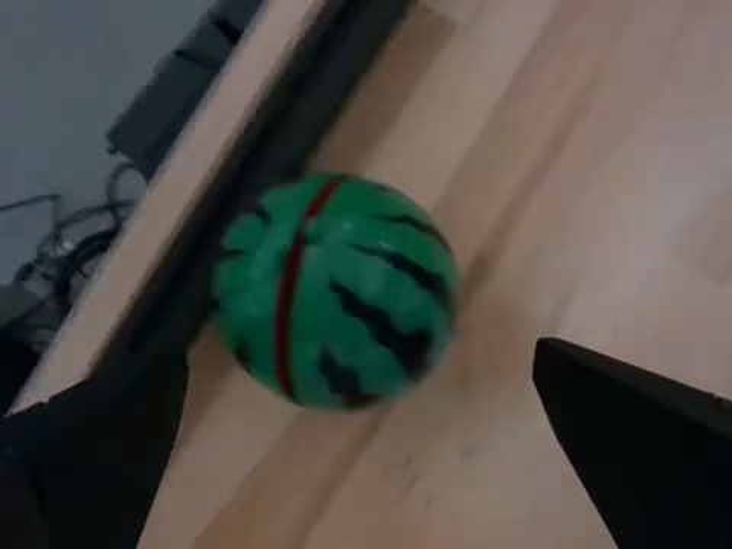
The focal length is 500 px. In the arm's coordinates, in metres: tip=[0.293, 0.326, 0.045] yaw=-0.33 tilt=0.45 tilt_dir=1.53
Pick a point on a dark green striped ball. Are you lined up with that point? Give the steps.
Dark green striped ball: pixel (336, 290)
Going straight down, the gripper lands at: (365, 365)
Gap right in the image ≈ -0.006 m
Gap up in the image ≈ 0.016 m
Image right, in the arm's axes = (cos(yaw), sin(yaw)) = (cos(-0.33), sin(-0.33)) = (0.946, -0.324)
Image up, in the arm's axes = (-sin(yaw), cos(yaw)) = (0.324, 0.946)
Move = gap right × image right + gap up × image up = -0.006 × (0.946, -0.324) + 0.016 × (0.324, 0.946) = (0.000, 0.017) m
Goal = tip + move = (0.293, 0.326) + (0.000, 0.017) = (0.293, 0.343) m
Distance to move = √(0.000² + 0.017²) = 0.017 m
Lined up (within 0.02 m)? 0.017 < 0.02, so yes
